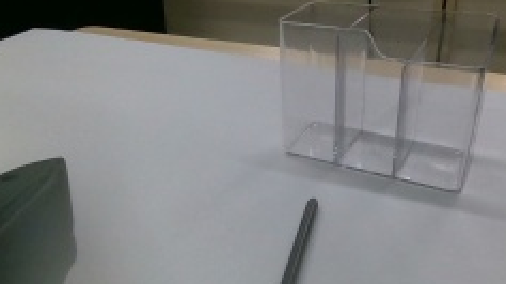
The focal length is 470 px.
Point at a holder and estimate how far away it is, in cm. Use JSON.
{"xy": [383, 65], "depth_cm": 28.0}
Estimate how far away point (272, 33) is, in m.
1.76
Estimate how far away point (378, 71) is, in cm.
28.3
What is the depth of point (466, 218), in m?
0.28
